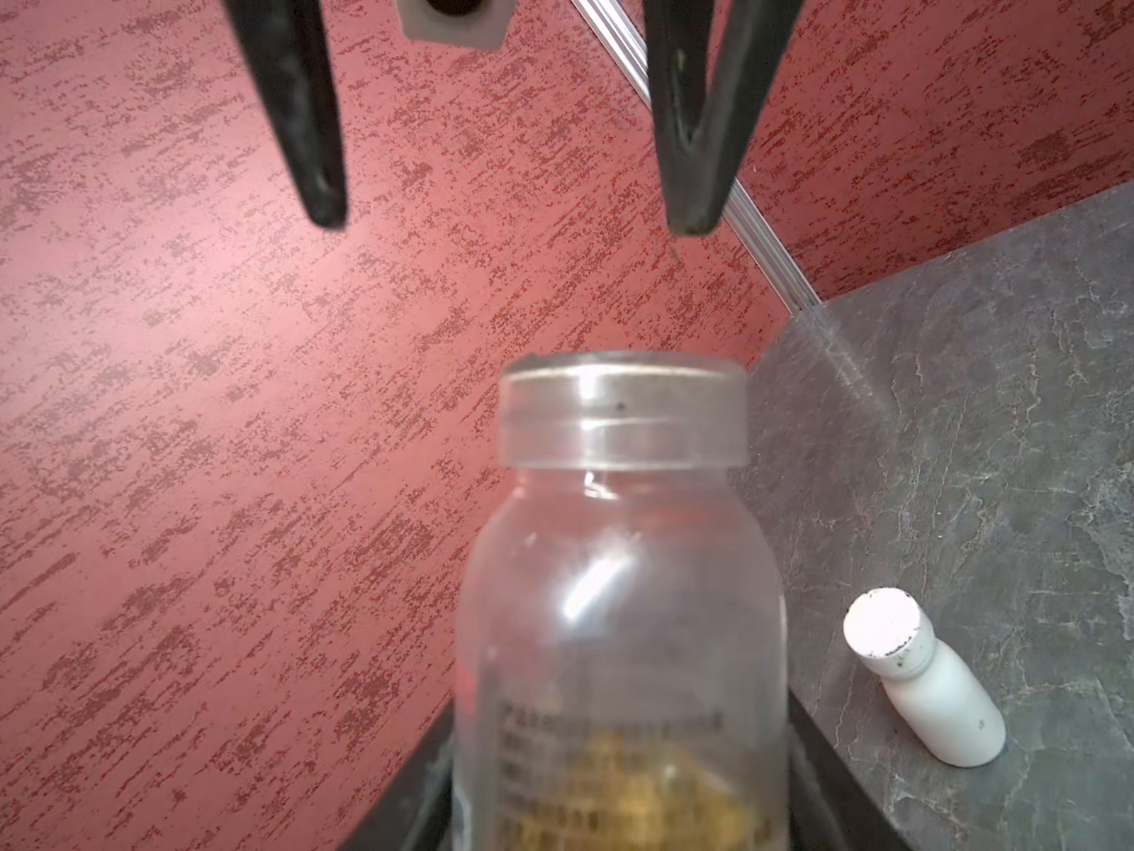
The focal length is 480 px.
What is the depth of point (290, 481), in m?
0.471
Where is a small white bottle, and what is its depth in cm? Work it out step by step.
Location: (933, 689)
Opposite edges: (893, 704), (956, 653)
Apparent size = √((956 − 893)² + (704 − 653)²) = 81 px
Real size ≈ 3.2 cm
Depth = focal length × real size / apparent size = 480 × 3.2 / 81 = 19.0 cm
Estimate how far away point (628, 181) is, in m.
0.677
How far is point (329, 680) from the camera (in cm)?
47.4
